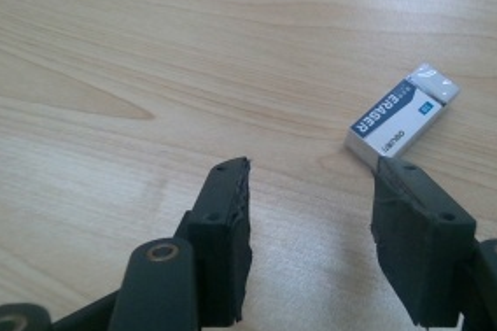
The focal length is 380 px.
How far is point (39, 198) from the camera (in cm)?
12.6
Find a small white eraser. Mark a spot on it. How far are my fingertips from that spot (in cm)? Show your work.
Where the fingertips would meet: pixel (309, 188), depth ~ 11.2 cm
Small white eraser: pixel (399, 118), depth ~ 12.9 cm
Ahead = object depth - fingertip depth = 12.9 - 11.2 = 1.7 cm
Right of the fingertips ~ 3.2 cm
Down from the fingertips ~ -2.3 cm
Straight-line distance = sqrt(ahead**2 + right**2 + down**2) = sqrt(1.7**2 + 3.2**2 + (-2.3)**2) = 4.3 cm
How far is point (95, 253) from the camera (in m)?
0.119
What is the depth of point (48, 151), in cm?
13.4
